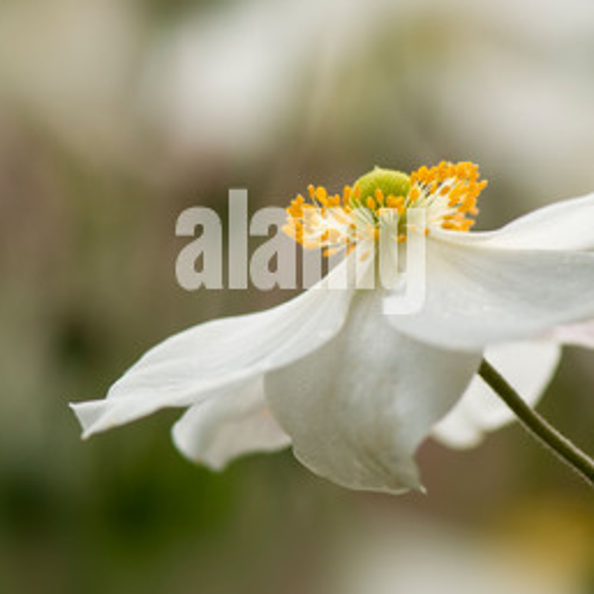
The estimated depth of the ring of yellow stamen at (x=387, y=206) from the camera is 8 inches.
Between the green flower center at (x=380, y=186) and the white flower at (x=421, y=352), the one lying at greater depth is the green flower center.
